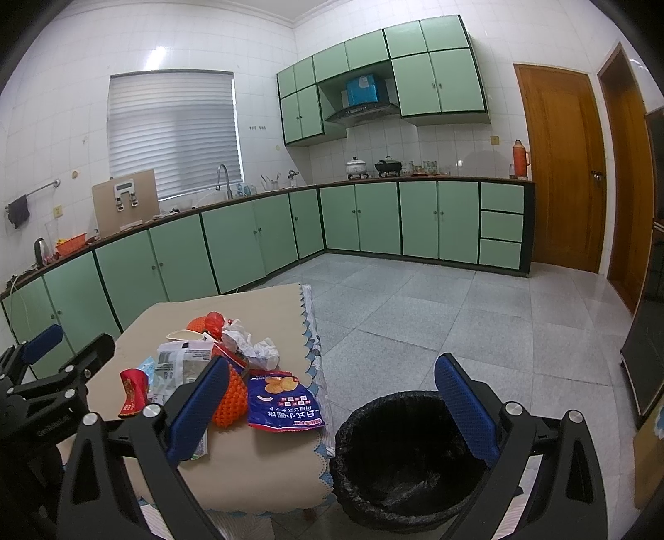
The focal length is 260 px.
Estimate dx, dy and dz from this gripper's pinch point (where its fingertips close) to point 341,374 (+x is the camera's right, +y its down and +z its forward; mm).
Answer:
(38, 374, 951)

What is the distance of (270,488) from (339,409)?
0.73m

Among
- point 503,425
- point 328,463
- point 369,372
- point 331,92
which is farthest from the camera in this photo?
point 331,92

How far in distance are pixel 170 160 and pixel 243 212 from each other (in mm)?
958

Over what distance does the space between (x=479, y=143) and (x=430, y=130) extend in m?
0.54

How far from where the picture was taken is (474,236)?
186.7cm

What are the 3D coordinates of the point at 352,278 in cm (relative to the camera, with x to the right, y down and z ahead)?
(17.1, -3.4, 213.9)

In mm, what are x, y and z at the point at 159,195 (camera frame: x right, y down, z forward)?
(-1567, -787, 1830)

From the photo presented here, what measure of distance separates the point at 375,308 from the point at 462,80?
2.05 meters

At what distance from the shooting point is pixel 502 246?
1732 mm

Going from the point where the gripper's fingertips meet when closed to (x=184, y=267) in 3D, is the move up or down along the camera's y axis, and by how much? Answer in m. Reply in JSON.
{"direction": "up", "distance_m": 0.145}

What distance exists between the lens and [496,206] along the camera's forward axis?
1.65 m

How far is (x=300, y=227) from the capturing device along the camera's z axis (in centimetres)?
258.3

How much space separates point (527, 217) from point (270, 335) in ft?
6.67

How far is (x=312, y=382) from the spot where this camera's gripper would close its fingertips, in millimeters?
263

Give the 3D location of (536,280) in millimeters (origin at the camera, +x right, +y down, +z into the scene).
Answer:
(1677, -13, 1603)

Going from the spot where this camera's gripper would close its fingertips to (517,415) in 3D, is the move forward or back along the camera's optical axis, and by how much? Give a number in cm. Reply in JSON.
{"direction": "back", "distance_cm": 6.9}

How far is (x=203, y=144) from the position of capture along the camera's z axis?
2.06m

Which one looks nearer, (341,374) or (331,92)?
(341,374)

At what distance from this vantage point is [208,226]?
178.5cm

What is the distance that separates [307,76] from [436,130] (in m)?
1.61

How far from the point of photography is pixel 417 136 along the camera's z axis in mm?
2298

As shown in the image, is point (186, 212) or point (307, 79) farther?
point (307, 79)

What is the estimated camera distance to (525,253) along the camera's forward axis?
162.0 cm

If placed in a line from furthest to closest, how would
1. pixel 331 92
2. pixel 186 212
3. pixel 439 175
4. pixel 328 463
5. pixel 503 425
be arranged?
pixel 331 92 → pixel 439 175 → pixel 186 212 → pixel 328 463 → pixel 503 425

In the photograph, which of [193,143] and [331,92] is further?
[331,92]

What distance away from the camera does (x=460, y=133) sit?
2019mm
